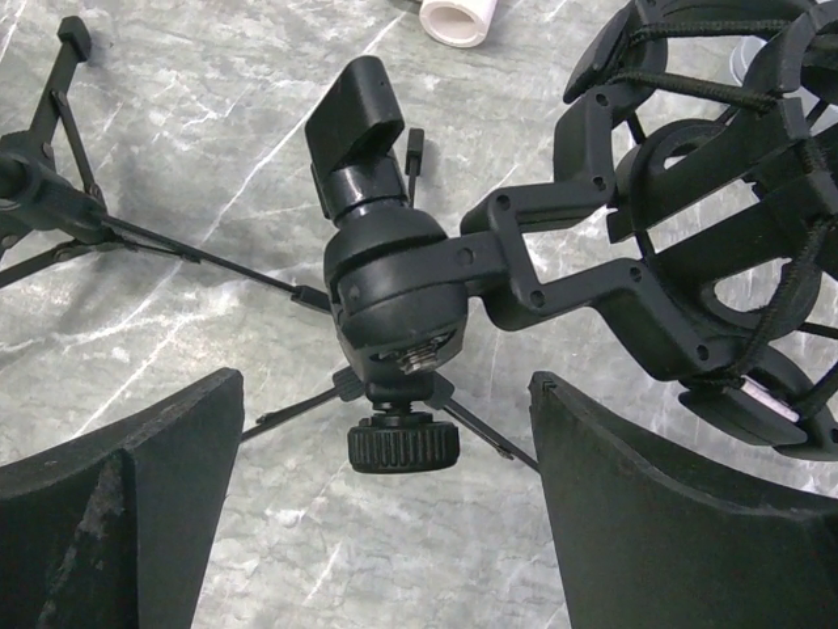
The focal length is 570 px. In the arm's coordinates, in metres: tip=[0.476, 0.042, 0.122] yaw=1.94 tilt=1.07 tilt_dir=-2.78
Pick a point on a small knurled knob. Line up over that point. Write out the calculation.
Small knurled knob: at (417, 446)
Going straight down, the gripper lands at: (383, 383)
Error right in the picture: about 0.007 m
Error up in the picture: about -0.015 m
Picture right, in the arm's axes = (cos(yaw), sin(yaw)) = (cos(1.94), sin(1.94)) = (-0.361, 0.933)
Picture up, in the arm's axes = (-sin(yaw), cos(yaw)) = (-0.933, -0.361)
Move = error right * picture right + error up * picture up = 0.007 * (-0.361, 0.933) + (-0.015) * (-0.933, -0.361) = (0.011, 0.012) m
New position = tip + move = (0.476, 0.042) + (0.011, 0.012) = (0.487, 0.054) m
Distance to move = sqrt(0.011^2 + 0.012^2) = 0.016 m
Lined up before moving (within 0.02 m)? 0.016 < 0.02, so yes
